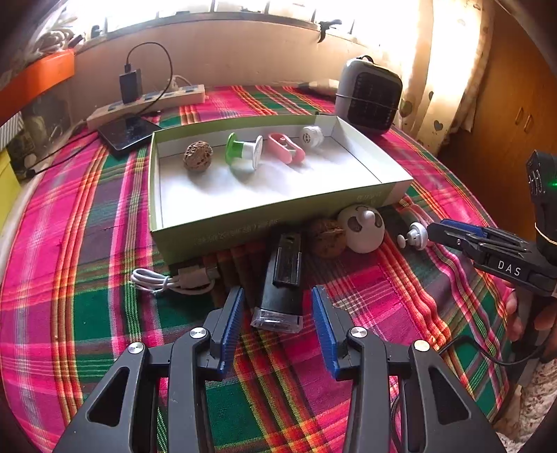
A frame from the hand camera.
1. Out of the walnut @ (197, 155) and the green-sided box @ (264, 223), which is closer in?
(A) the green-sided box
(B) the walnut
(A)
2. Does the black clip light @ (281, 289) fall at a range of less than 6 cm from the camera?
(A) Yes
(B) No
(B)
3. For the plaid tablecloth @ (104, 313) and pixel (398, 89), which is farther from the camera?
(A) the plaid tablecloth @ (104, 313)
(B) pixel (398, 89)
(B)
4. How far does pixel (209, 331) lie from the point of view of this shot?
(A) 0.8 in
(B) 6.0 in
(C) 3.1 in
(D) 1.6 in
(C)
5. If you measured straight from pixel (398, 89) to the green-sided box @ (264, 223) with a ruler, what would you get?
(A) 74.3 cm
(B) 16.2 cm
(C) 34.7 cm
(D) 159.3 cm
(C)
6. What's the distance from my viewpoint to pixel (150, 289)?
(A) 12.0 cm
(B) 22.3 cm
(A)
